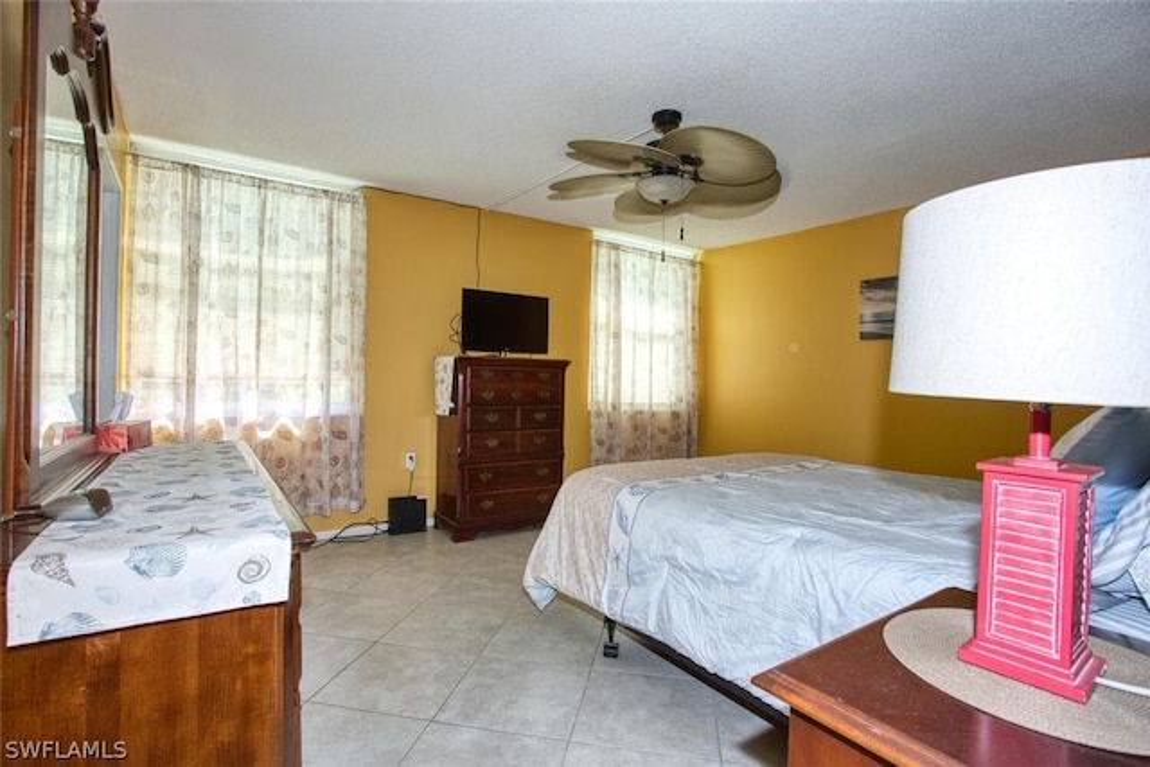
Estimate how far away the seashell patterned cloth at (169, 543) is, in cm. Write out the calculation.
Opposite edges: (8, 570), (298, 522)
True size ≈ 40.6 cm
Size in pixels = √((298 − 8)² + (570 − 522)²) = 294 px
Focal length ≈ 550 px
Depth = focal length × true size / size in pixels = 550 × 40.6 / 294 = 76.0 cm
